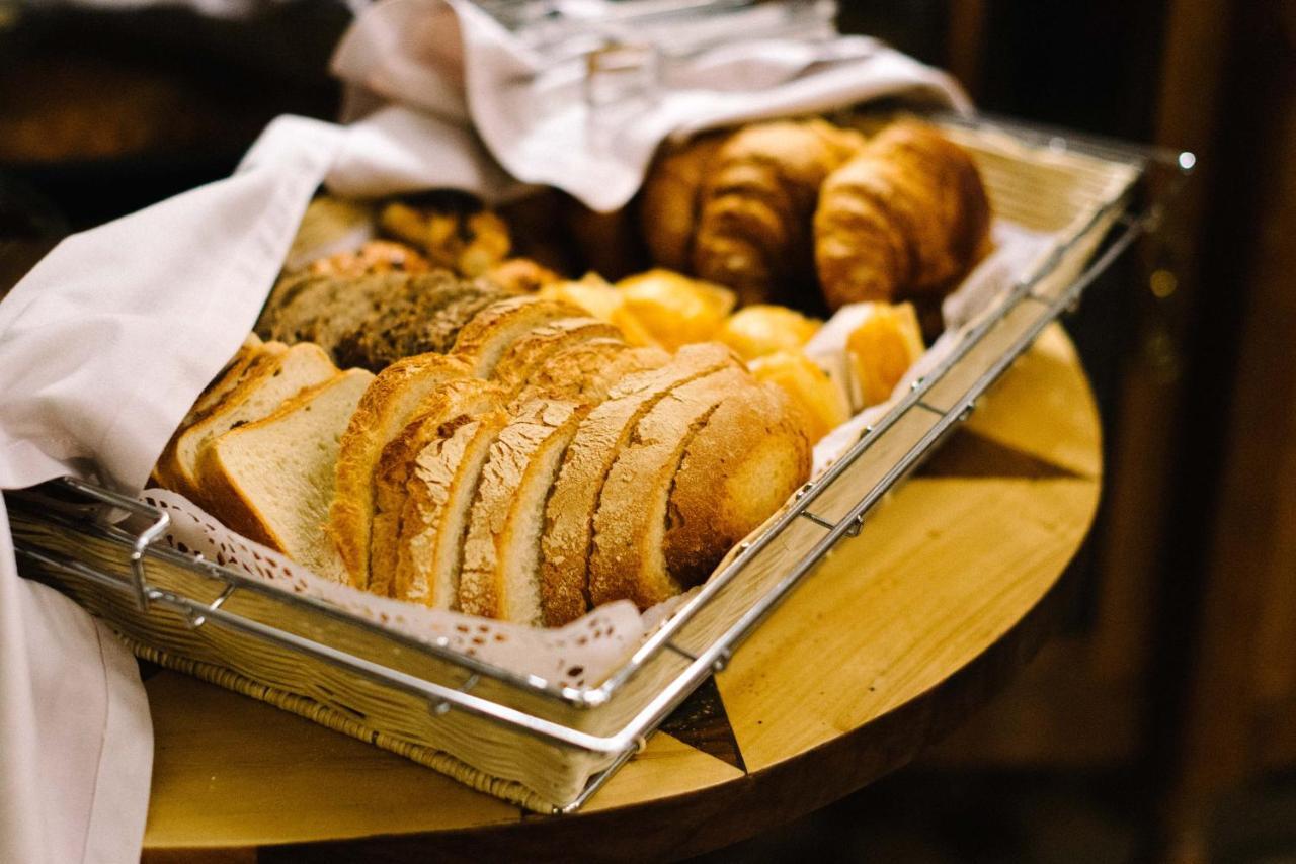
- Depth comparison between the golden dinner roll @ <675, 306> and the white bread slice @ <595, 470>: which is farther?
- the golden dinner roll
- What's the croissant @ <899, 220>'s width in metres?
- 0.079 metres
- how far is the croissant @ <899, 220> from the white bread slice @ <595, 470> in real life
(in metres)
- 0.275 metres
